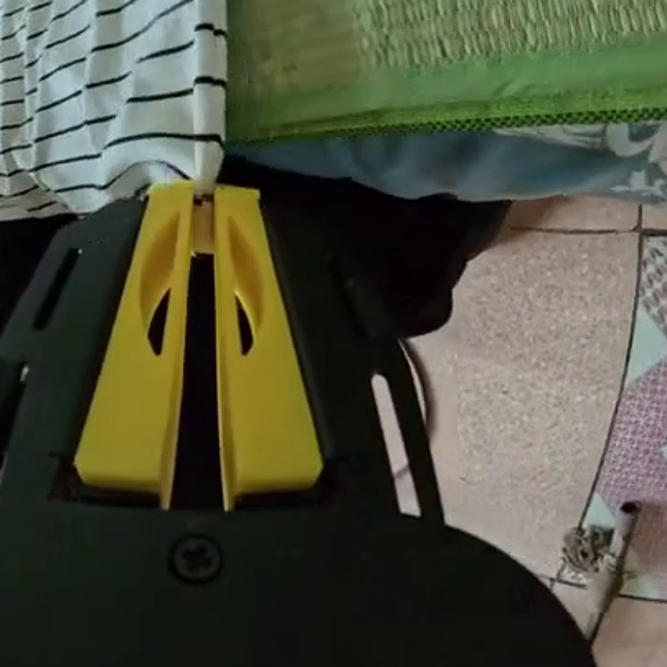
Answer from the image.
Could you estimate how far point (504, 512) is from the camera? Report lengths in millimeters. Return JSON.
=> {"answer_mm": 946}
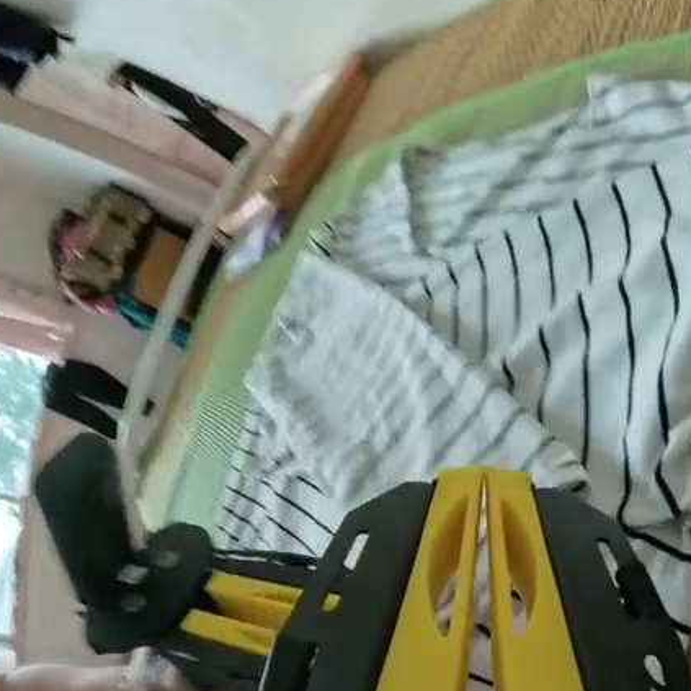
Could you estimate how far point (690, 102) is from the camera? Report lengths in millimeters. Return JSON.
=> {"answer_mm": 242}
